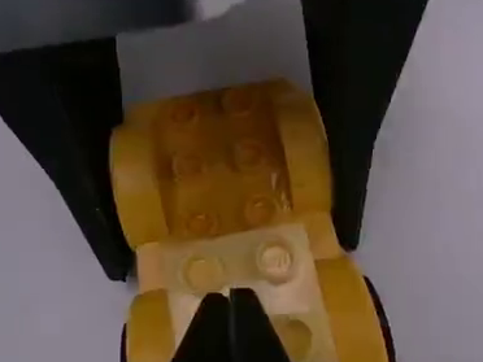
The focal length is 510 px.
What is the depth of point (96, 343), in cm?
14.2
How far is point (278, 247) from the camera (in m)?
0.12
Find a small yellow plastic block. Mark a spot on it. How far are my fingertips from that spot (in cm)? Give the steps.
Where the fingertips would meet: pixel (232, 319), depth ≈ 9.5 cm
Small yellow plastic block: pixel (222, 171), depth ≈ 12.7 cm
Forward = object depth - fingertip depth = 12.7 - 9.5 = 3.2 cm
Right of the fingertips ≈ -0.2 cm
Down from the fingertips ≈ -2.5 cm
Distance = √(forward² + right² + down²) = √(3.2² + (-0.2)² + (-2.5)²) = 4.1 cm
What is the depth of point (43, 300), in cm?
14.8
